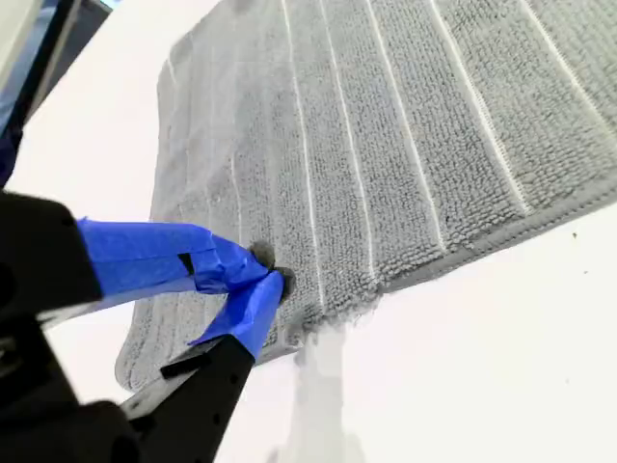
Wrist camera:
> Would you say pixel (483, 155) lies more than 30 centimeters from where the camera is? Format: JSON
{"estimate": false}
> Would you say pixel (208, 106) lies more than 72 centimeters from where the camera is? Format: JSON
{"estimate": false}
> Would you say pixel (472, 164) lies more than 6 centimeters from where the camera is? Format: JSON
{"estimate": true}
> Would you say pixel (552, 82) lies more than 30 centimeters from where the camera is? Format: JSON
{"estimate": false}
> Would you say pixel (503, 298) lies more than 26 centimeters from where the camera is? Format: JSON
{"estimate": false}
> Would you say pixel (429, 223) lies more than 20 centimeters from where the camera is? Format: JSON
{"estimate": false}
